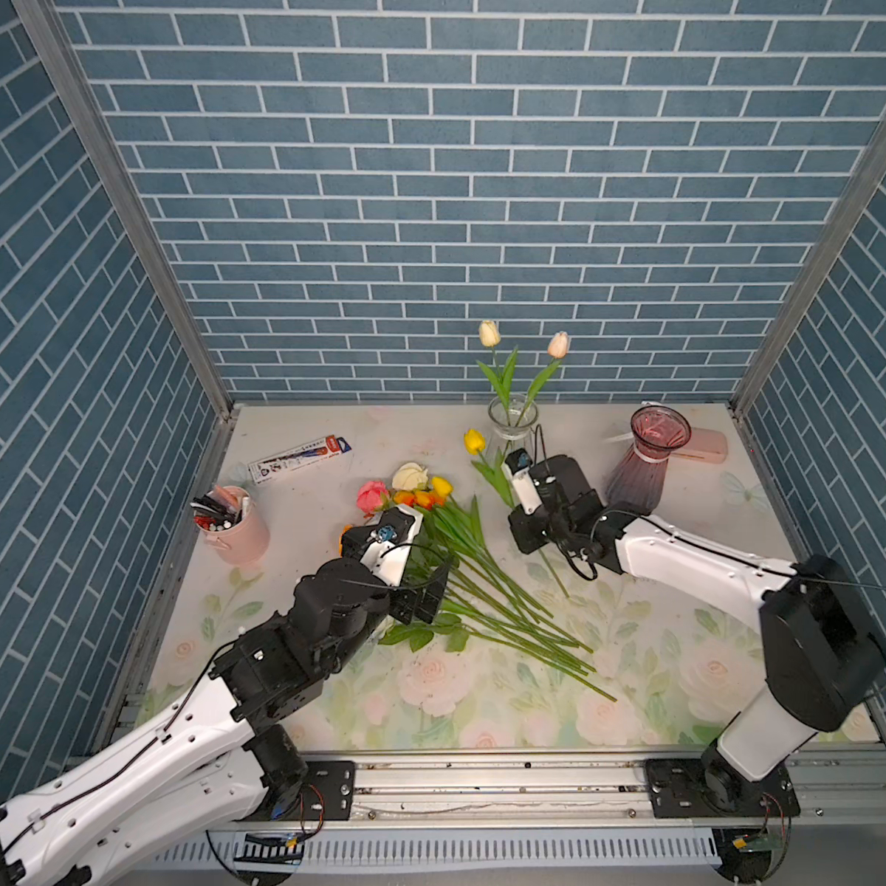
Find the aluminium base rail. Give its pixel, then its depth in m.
(325, 807), 0.736 m
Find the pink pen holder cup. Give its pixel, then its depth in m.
(231, 522), 0.896 m
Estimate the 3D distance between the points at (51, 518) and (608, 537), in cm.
74.1
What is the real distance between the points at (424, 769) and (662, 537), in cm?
49.3
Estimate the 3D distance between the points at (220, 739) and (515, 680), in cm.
49.1
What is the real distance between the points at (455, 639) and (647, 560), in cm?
39.0
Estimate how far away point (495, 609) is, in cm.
92.2
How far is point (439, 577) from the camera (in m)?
0.635
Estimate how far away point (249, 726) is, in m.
0.493
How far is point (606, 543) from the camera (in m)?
0.638
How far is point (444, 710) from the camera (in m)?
0.824
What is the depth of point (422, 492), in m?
1.037
